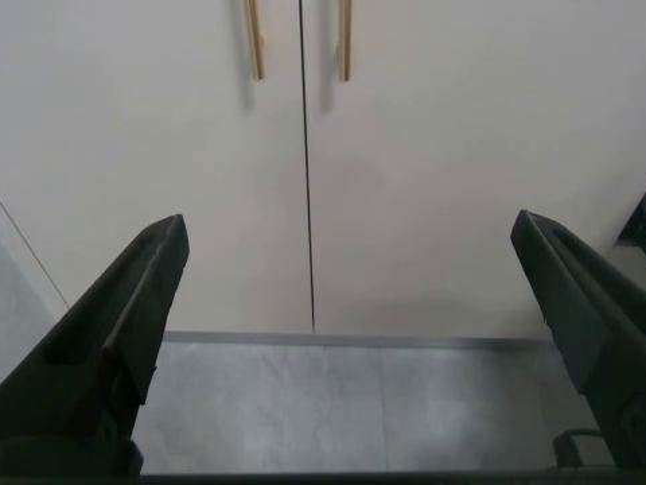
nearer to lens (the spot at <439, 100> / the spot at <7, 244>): the spot at <439, 100>
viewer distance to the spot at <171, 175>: 512 millimeters
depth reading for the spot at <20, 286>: 642 millimeters
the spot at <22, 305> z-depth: 646 millimeters
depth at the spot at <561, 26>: 384 millimeters
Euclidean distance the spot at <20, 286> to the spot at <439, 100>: 629 millimeters
